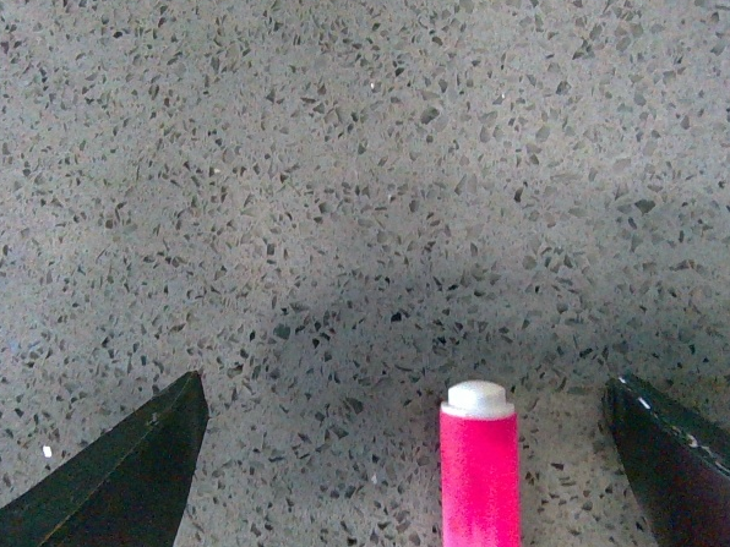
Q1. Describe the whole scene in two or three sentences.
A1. A bright pink cylindrical object with a white stepped tip comes into view from the bottom edge, between two dark gripper fingers. Behind it is a grey speckled surface with many small darker chips and a few pale flecks. Nothing else is clearly visible on the surface.

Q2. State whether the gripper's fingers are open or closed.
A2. The gripper's fingers are open, with a wide gap between them.

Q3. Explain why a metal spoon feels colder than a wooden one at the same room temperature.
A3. Metal conducts heat away from your hand faster than wood does, so it feels colder.

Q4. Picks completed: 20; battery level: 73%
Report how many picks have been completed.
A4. 20 picks have been completed.

Q5. The spot at pixel (376,93) and the pink pen at (480,483): which of them is farther from the lens?
A5. the spot at pixel (376,93)

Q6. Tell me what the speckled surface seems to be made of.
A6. It seems to be made of terrazzo or a similar polished stone composite.

